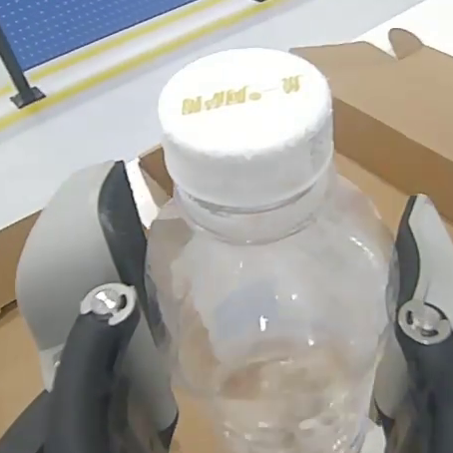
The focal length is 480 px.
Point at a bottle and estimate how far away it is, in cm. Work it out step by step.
Pixel: (260, 301)
Edge pixels: (146, 271), (387, 285)
Size in the image = √((387 - 146)² + (285 - 271)²) = 241 px
Actual size ≈ 5.5 cm
Depth = focal length × actual size / size in the image = 480 × 5.5 / 241 = 11.0 cm
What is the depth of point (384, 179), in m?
0.513
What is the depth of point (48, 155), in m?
1.917
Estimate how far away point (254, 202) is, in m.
0.091
